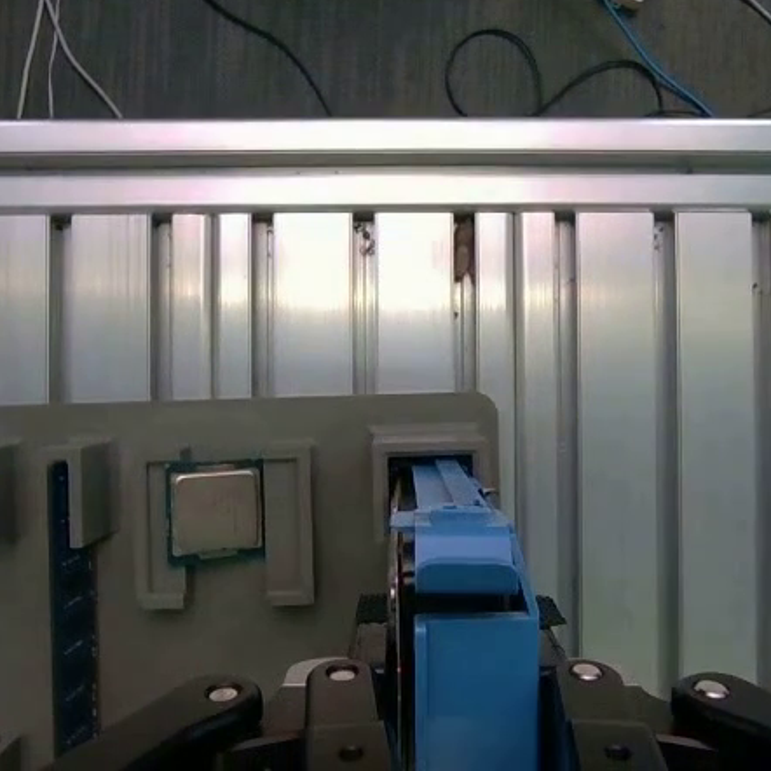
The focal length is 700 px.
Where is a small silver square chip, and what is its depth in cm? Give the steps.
Position in the image: (213, 508)
Endpoints: (171, 511), (260, 511)
Span in pixels = 260 - 171 = 89 px
Actual span ≈ 3.2 cm
Distance from the camera = focal length × actual span / span in pixels = 700 × 3.2 / 89 = 25.2 cm
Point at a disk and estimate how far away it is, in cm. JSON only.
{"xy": [463, 545], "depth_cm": 13.0}
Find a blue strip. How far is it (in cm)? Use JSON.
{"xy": [61, 597], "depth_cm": 24.2}
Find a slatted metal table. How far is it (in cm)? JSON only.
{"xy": [728, 456], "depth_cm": 27.7}
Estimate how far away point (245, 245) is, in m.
0.275
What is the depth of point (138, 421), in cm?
26.3
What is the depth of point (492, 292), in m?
0.276
